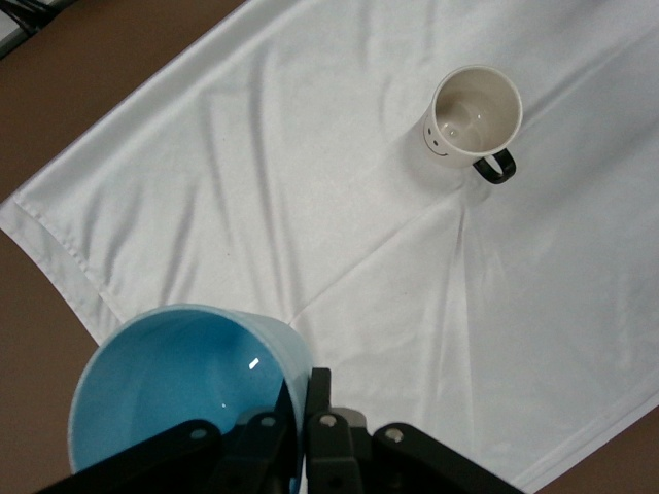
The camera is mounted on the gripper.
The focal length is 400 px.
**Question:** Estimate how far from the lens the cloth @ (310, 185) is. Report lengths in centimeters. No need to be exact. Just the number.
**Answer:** 50

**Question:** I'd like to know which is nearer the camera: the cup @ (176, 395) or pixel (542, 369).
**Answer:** cup @ (176, 395)

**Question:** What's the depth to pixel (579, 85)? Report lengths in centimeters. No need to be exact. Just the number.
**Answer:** 49

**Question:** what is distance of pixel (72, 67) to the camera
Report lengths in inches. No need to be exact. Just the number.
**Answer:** 20

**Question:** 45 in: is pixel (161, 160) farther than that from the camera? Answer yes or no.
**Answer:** No.

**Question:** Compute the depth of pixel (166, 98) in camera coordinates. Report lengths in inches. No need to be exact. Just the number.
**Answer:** 19

